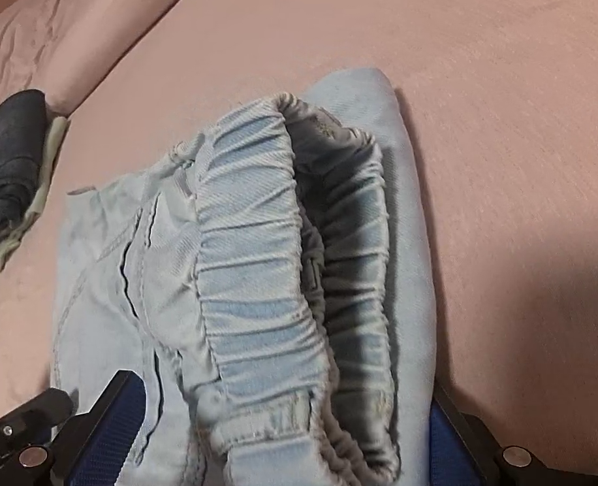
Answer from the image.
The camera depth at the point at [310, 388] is 0.083 m.
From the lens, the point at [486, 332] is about 0.093 m away.
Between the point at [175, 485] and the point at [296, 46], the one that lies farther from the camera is the point at [296, 46].
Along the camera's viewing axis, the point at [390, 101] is 0.123 m out.
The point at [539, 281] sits 0.088 m from the camera.
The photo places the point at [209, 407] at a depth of 0.096 m.
